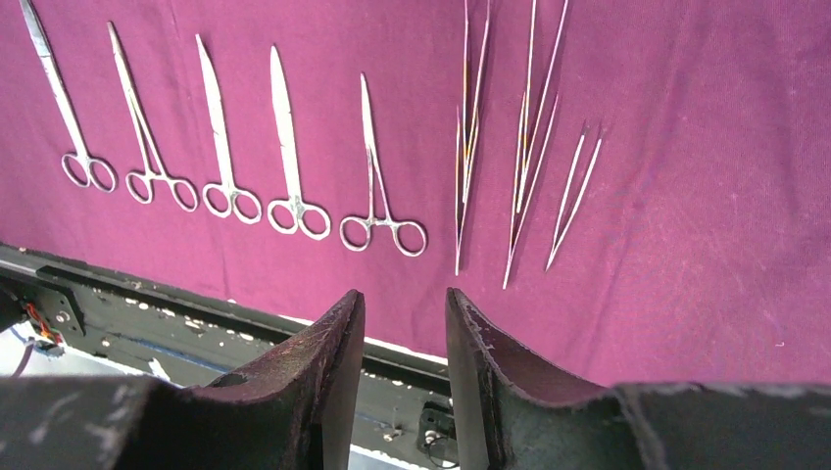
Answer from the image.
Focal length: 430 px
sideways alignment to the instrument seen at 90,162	left by 27 cm
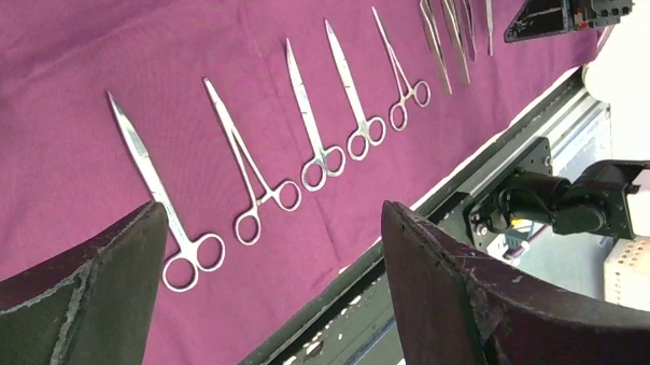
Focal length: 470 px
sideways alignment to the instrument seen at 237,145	left by 3 cm
